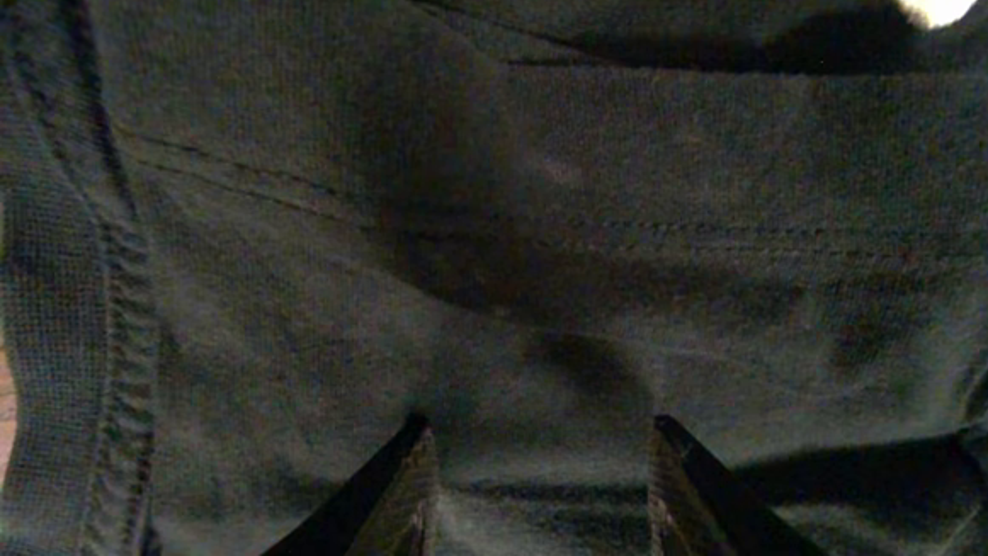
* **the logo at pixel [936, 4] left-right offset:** 63 millimetres to the right
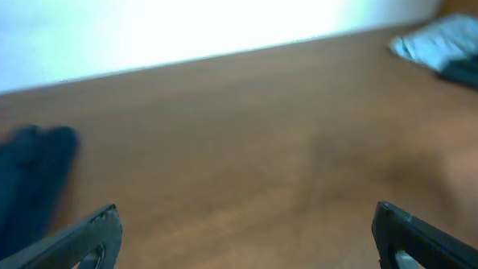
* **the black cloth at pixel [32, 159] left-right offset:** 251 millimetres to the left
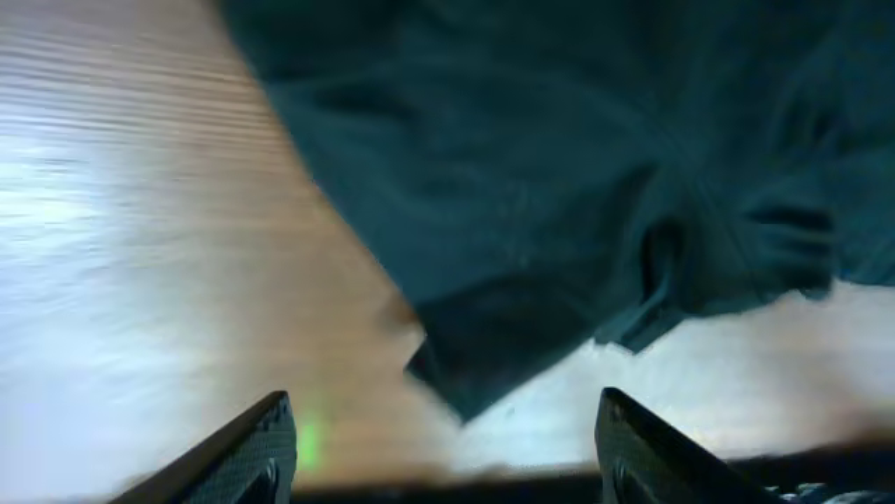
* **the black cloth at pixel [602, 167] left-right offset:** 49 millimetres to the right
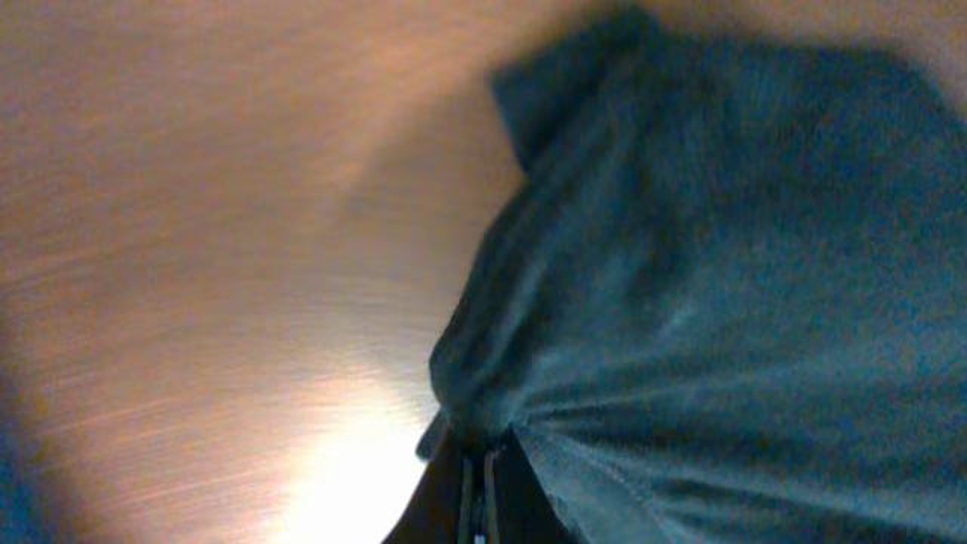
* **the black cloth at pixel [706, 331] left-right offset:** 53 millimetres to the right
